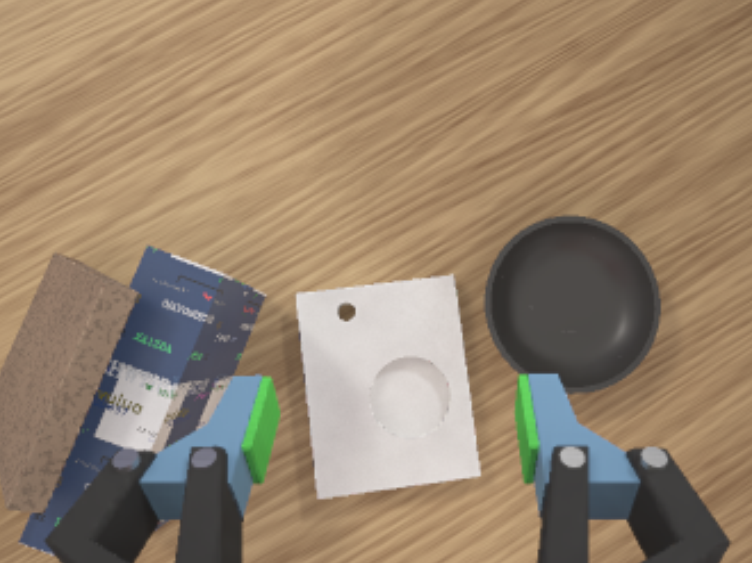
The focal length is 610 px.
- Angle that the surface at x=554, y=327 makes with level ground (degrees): 0
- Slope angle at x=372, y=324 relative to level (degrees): 0
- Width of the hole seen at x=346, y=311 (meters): 0.01
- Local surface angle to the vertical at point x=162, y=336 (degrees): 90
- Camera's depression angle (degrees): 83
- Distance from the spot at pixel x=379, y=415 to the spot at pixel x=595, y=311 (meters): 0.12
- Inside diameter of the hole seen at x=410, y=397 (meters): 0.04
